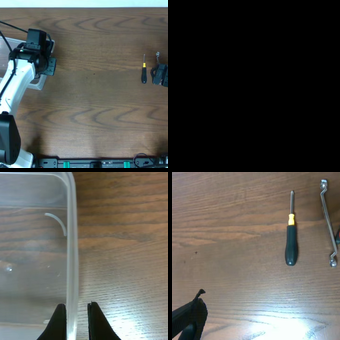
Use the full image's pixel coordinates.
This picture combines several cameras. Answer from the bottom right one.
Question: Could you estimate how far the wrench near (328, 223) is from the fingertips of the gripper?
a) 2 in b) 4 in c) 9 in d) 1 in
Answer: c

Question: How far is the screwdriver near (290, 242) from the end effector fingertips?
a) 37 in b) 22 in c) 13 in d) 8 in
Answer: d

